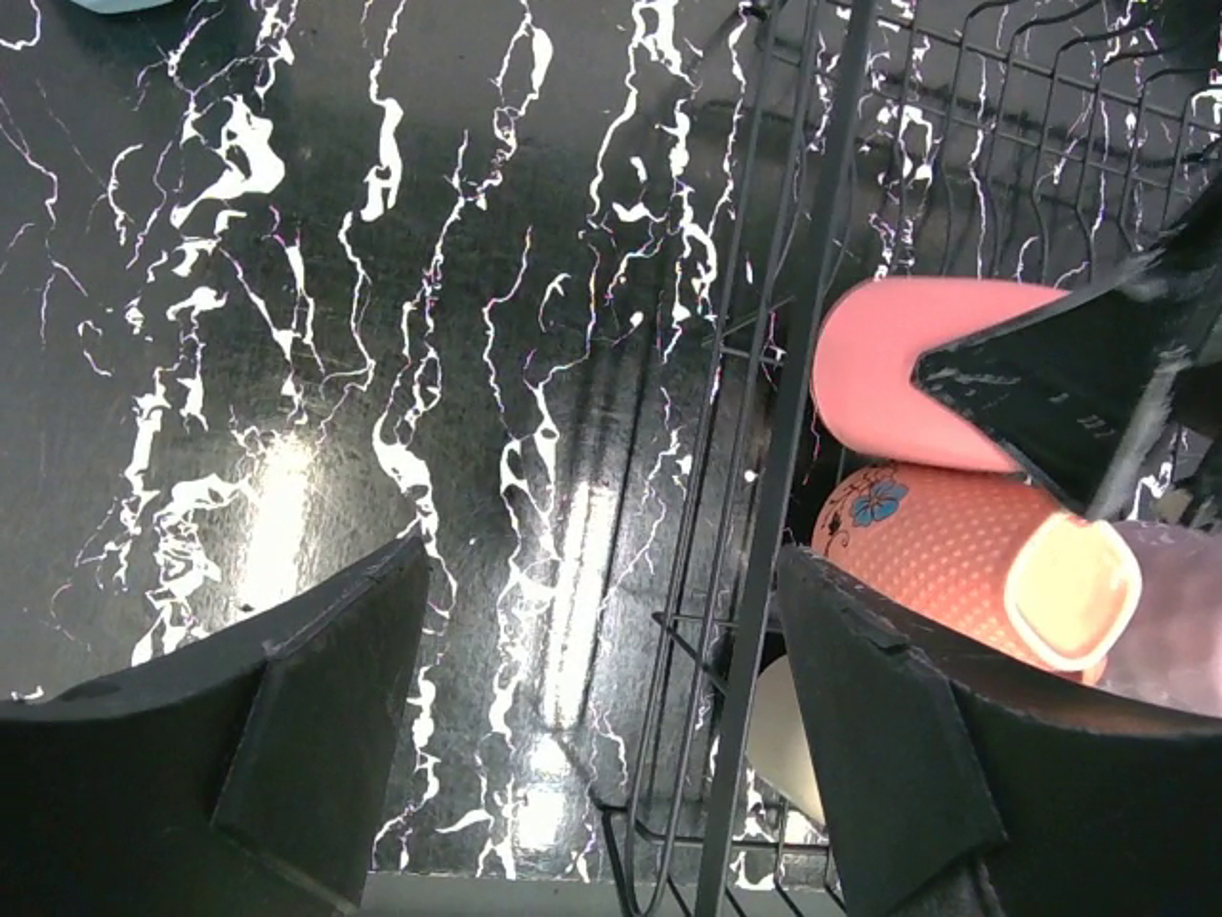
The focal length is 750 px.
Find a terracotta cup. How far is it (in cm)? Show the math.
Location: (969, 549)
Edge pixels: (840, 485), (1128, 622)
Span in the image = √((1128 - 840)² + (622 - 485)²) = 319 px
True span ≈ 11.8 cm
Distance from the camera = focal length · true span / span in the image = 750 · 11.8 / 319 = 27.7 cm
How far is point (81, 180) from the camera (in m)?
0.29
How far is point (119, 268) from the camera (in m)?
0.29
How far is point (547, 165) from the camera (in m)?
0.33
